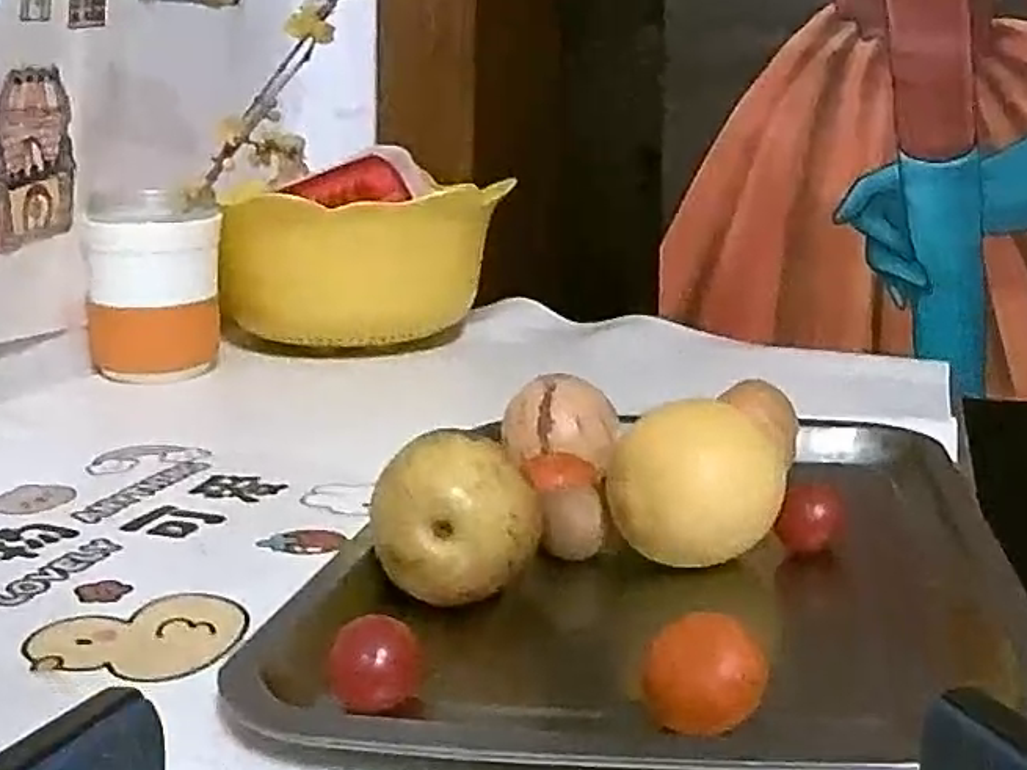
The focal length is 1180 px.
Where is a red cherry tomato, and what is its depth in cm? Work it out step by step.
Position in the image: (377, 661)
Opposite edges: (325, 664), (425, 664)
Size in pixels = 425 - 325 = 100 px
True size ~ 2.5 cm
Distance = focal length * true size / size in pixels = 1180 * 2.5 / 100 = 29.5 cm
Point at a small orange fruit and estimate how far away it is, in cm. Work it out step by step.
Position in the image: (706, 670)
Opposite edges: (640, 675), (770, 675)
Size in pixels = 770 - 640 = 130 px
True size ~ 3.0 cm
Distance = focal length * true size / size in pixels = 1180 * 3.0 / 130 = 27.2 cm
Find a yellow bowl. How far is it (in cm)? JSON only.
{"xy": [355, 265], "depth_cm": 69.3}
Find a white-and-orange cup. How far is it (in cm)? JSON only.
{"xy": [151, 297], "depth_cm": 64.2}
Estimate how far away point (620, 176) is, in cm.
106.5
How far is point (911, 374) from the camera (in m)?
0.71
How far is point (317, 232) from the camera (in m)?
0.68
